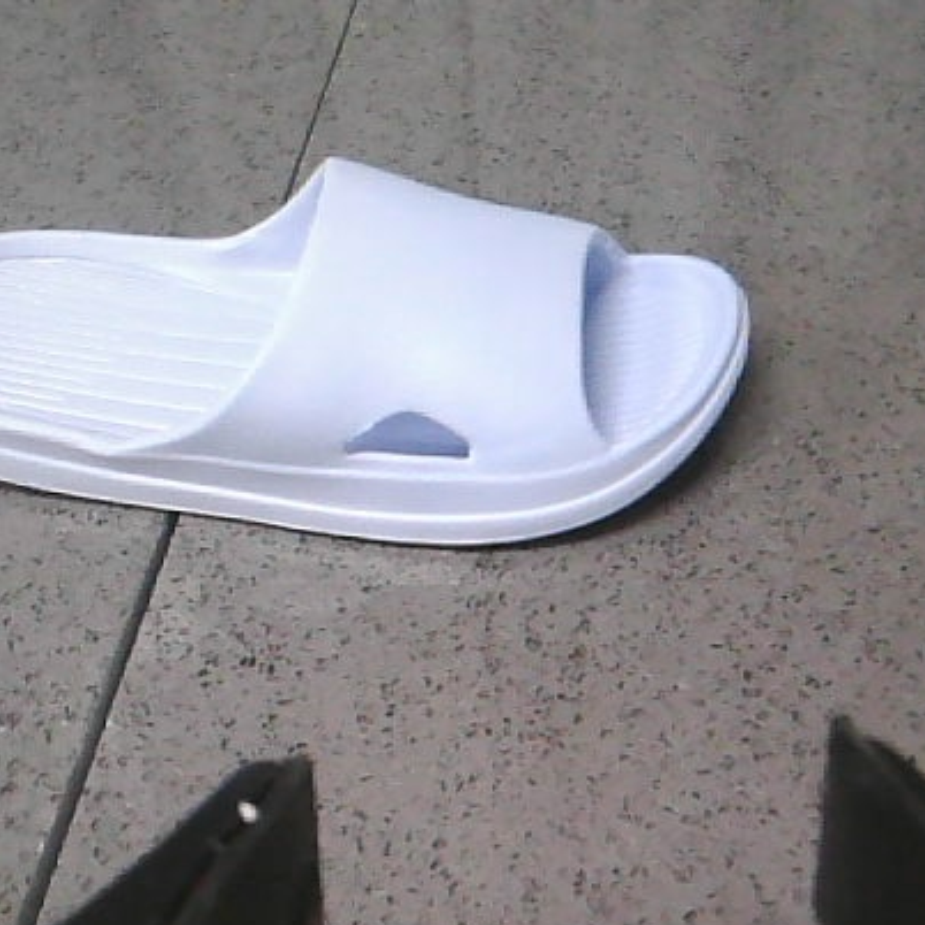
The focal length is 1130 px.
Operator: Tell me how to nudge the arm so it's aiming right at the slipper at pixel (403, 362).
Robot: Approximately 39 millimetres left and 10 millimetres up.
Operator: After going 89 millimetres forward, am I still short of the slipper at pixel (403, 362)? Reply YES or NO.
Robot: YES
